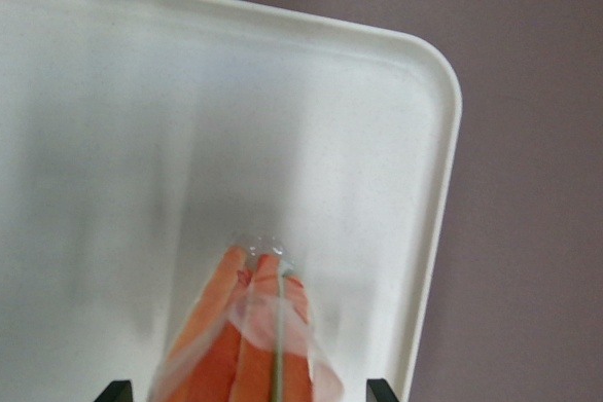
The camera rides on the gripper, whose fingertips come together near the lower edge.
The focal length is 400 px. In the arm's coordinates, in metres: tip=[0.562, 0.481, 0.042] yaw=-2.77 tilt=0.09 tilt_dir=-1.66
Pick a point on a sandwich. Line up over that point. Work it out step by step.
Sandwich: at (244, 390)
Where the gripper would land: (253, 383)
Error right in the image ≈ -0.002 m
Error up in the image ≈ 0.011 m
Image right, in the arm's axes = (cos(yaw), sin(yaw)) = (cos(-2.77), sin(-2.77)) = (-0.932, -0.363)
Image up, in the arm's axes = (-sin(yaw), cos(yaw)) = (0.363, -0.932)
Move = error right · image right + error up · image up = -0.002 · (-0.932, -0.363) + 0.011 · (0.363, -0.932) = (0.006, -0.010) m
Target = tip + move = (0.562, 0.481) + (0.006, -0.010) = (0.568, 0.471) m
Distance to move = √(0.006² + (-0.010)²) = 0.012 m
Lined up to begin with (within 0.02 m)? 0.012 < 0.02, so yes
